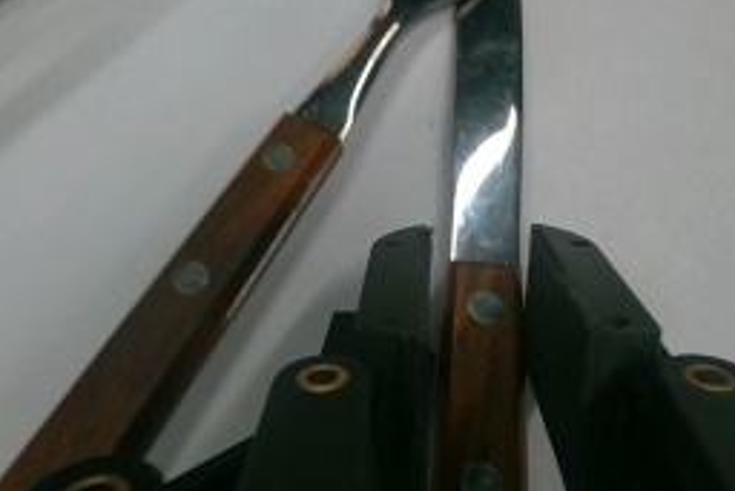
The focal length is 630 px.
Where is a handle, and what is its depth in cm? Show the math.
Position in the image: (110, 414)
Opposite edges: (110, 341), (180, 396)
Size in the image = sqrt((180 - 110)^2 + (396 - 341)^2) = 89 px
Physical size ≈ 1.2 cm
Distance = focal length * physical size / size in the image = 630 * 1.2 / 89 = 8.5 cm
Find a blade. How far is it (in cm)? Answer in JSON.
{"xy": [492, 24], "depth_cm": 13.9}
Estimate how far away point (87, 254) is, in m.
0.115
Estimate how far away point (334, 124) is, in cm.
12.7
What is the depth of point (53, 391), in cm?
10.4
